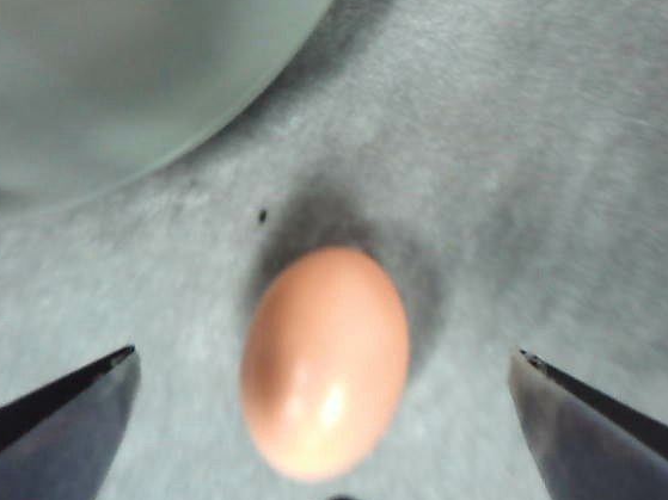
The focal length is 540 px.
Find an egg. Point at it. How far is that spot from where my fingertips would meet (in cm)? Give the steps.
Where the fingertips would meet: at (335, 361), depth ≈ 13.4 cm
Egg: at (323, 362), depth ≈ 12.8 cm
Forward = object depth - fingertip depth = 12.8 - 13.4 = -0.6 cm
Right of the fingertips ≈ -0.3 cm
Down from the fingertips ≈ -0.1 cm
Total distance = √(forward² + right² + down²) = √((-0.6)² + (-0.3)² + (-0.1)²) = 0.7 cm
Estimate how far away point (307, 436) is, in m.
0.130
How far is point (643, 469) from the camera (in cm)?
8.9
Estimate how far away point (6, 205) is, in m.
0.117
